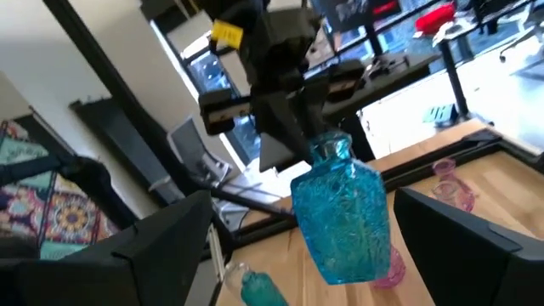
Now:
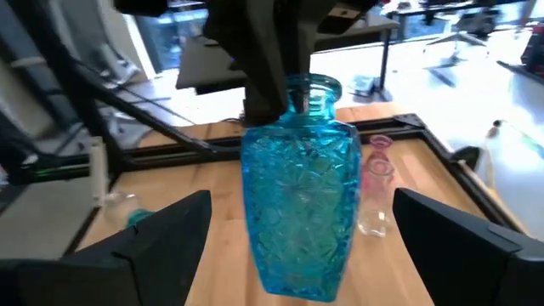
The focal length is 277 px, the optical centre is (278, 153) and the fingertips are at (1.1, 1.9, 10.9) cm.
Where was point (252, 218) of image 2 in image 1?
[308, 237]
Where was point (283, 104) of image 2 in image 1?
[314, 157]
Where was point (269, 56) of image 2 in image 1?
[293, 133]
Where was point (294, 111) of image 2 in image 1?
[321, 160]
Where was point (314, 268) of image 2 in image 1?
[359, 257]
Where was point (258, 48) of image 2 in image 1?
[286, 130]
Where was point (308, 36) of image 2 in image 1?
[317, 112]
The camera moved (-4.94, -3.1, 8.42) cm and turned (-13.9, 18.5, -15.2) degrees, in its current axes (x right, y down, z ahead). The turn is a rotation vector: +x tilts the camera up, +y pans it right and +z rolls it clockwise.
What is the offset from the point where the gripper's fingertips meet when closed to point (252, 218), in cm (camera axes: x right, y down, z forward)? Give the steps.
Match in image 1: (308, 237)
Lens distortion: small
With the camera's turn undone = (308, 237) rotated by (13.9, -18.5, 15.2) degrees = (205, 162)
Shift in y = 162 - 218 = -56 px
Pixels from centre = 162 - 153 = 9 px
Depth = (focal length × move down - pixels from centre × move ahead) / shift = (277 × (-3.1) - 9 × 8.42) / (-56) = (-858.7 - 75.78) / (-56) = -934.48 / (-56) = 16.7 cm
Right of the camera = (x - centre x) × depth / focal length = (252 - 278) × 16.7 / 277 = -1.6 cm
Down from the camera = (y - centre y) × depth / focal length = (218 - 153) × 16.7 / 277 = 3.9 cm
From the fingertips = (right, down, depth) - fingertips = (-1.6, 3.9, 16.7) - (1.1, 1.9, 10.9) = (-2.7, 2.0, 5.8) cm
Would the fingertips close on that exact spot? no
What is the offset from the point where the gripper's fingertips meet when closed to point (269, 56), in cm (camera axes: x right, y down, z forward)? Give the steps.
Match in image 1: (293, 133)
Lens distortion: small
With the camera's turn undone = (293, 133) rotated by (13.9, -18.5, 15.2) degrees = (216, 54)
Shift in x = 216 - 269 = -53 px
Pixels from centre = 216 - 278 = -62 px
Depth = (focal length × move right - pixels from centre × move ahead) / shift = (277 × (-4.94) - (-62) × 8.42) / (-53) = (-1368.38 - (-522.04)) / (-53) = -846.34 / (-53) = 16.0 cm
Right of the camera = (x - centre x) × depth / focal length = (269 - 278) × 16.0 / 277 = -0.5 cm
Down from the camera = (y - centre y) × depth / focal length = (56 - 153) × 16.0 / 277 = -5.6 cm
From the fingertips = (right, down, depth) - fingertips = (-0.5, -5.6, 16.0) - (1.1, 1.9, 10.9) = (-1.6, -7.5, 5.1) cm
Would the fingertips close on that exact spot? no
